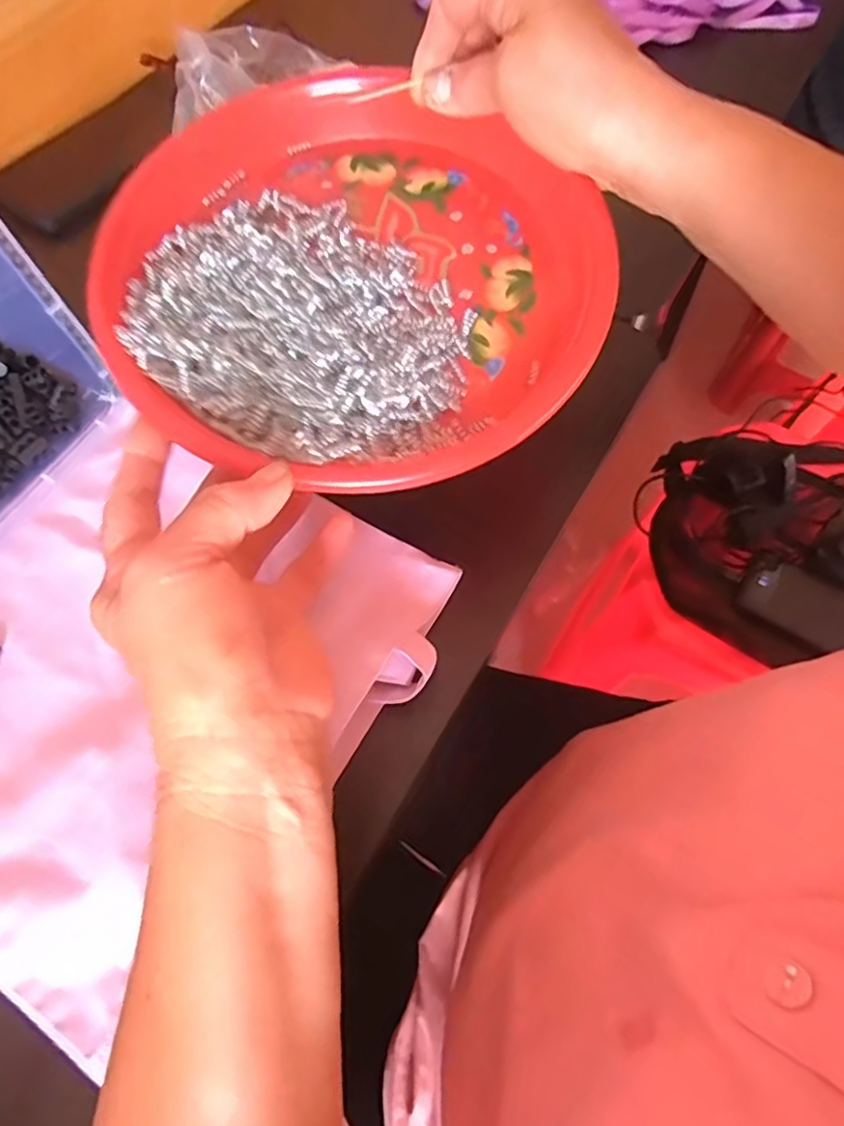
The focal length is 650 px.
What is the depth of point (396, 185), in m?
0.30
